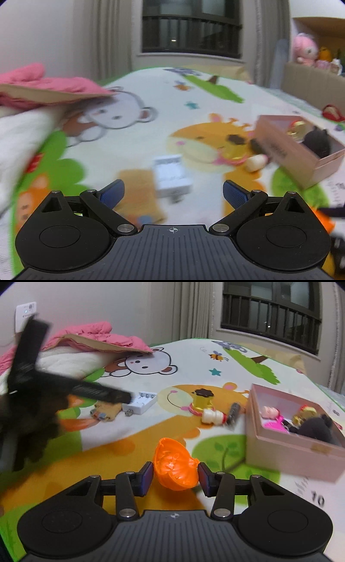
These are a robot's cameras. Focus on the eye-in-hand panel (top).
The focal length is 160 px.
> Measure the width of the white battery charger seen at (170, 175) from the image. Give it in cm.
4.8 cm
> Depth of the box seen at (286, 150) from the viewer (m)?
0.256 m
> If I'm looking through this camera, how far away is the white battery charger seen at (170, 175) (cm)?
23.7 cm
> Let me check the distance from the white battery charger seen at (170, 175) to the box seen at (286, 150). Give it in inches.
9.0 in
